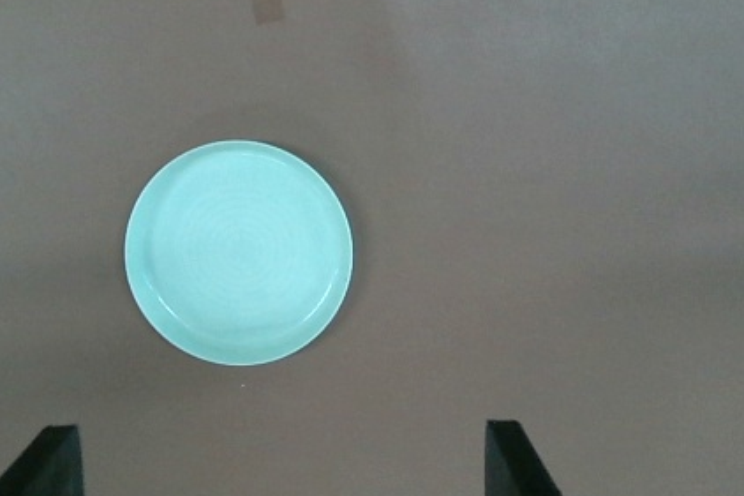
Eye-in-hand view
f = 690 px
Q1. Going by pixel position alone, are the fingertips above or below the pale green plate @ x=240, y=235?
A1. below

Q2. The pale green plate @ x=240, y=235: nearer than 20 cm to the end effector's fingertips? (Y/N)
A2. N

